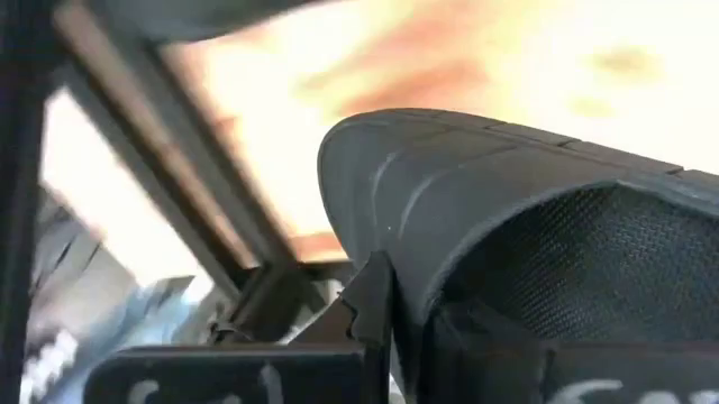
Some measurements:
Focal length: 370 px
Relative to the camera, the surface at 385,25 sits at a depth of 17 centimeters.
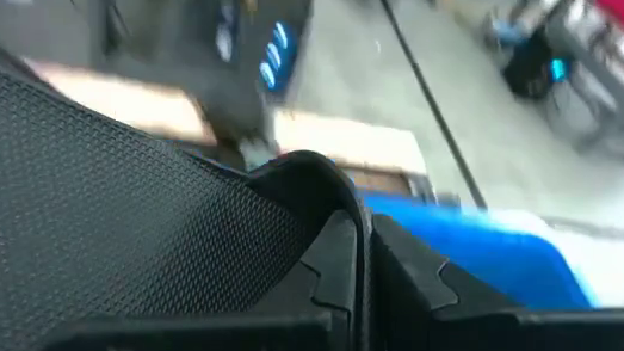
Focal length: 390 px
Relative to the camera, the surface at 594,264 sits at a depth of 218 centimeters.
